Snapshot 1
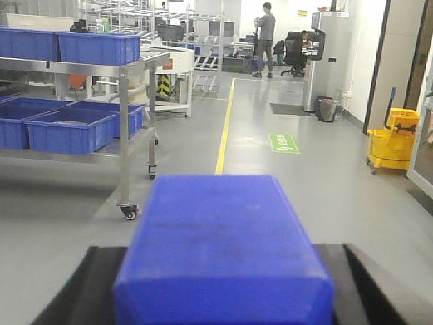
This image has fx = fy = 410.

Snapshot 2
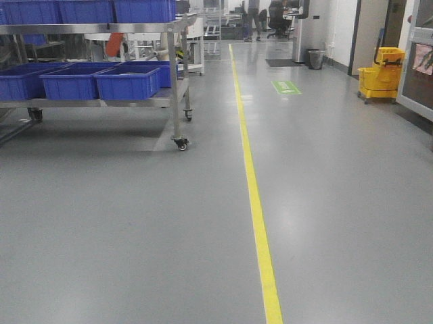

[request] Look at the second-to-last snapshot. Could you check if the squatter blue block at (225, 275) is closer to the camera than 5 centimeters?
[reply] no
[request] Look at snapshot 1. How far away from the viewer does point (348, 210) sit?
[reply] approx. 256 centimeters
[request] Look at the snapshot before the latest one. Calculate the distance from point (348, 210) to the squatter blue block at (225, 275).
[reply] approx. 263 centimeters
